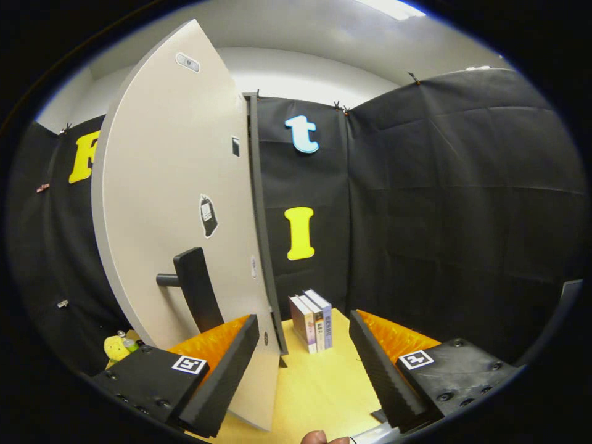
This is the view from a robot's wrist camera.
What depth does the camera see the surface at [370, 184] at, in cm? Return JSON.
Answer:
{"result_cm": 102.6}
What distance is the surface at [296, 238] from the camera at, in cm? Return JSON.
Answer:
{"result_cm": 103.7}
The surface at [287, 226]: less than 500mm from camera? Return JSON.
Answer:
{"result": false}
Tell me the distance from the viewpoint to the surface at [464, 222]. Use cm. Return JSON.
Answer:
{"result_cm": 60.3}
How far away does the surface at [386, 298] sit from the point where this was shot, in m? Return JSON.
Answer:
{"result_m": 0.977}
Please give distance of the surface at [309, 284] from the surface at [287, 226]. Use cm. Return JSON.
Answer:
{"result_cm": 40.9}
